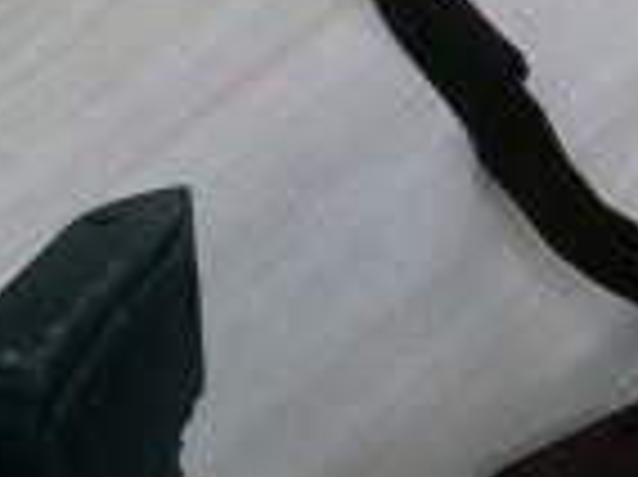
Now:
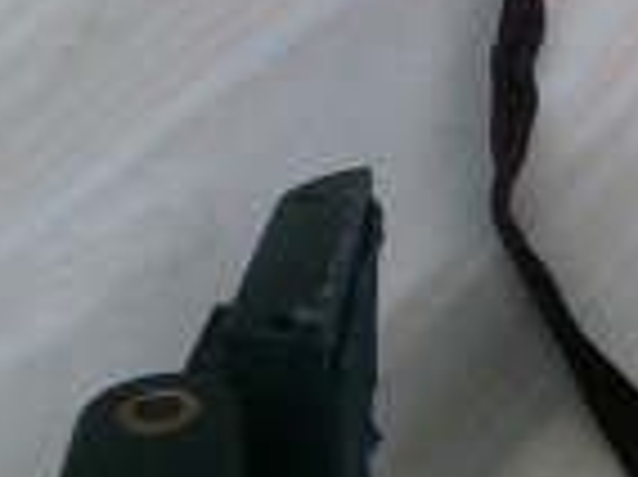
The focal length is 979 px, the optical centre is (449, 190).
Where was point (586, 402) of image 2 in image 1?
out of view
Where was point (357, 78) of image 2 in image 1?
out of view
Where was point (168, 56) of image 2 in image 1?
out of view
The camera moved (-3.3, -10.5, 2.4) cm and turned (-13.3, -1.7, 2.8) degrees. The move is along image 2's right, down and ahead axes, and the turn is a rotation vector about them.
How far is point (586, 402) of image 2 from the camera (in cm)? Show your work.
In image 1: out of view, so can't triangulate
Estimated depth ≈ 13.2 cm
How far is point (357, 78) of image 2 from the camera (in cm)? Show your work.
In image 1: out of view, so can't triangulate
Estimated depth ≈ 14.3 cm
